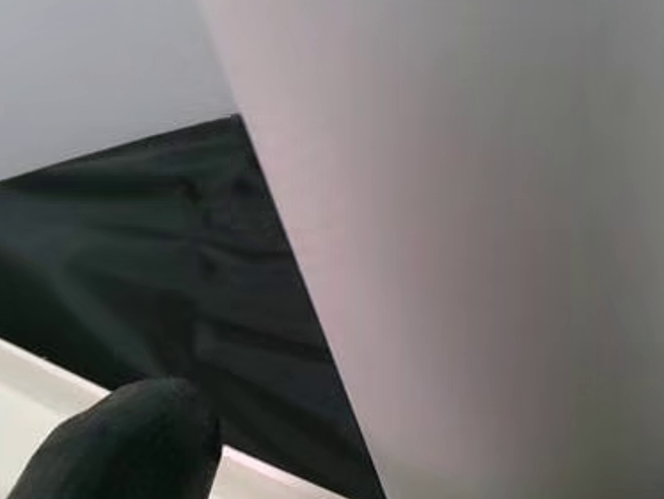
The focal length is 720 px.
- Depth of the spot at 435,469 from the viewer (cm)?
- roughly 7.1 cm
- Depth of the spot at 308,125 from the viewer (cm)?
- roughly 5.9 cm
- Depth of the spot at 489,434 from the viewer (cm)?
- roughly 6.5 cm
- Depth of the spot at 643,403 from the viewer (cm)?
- roughly 6.3 cm
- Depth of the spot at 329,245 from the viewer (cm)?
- roughly 6.4 cm
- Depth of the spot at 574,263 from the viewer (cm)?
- roughly 5.7 cm
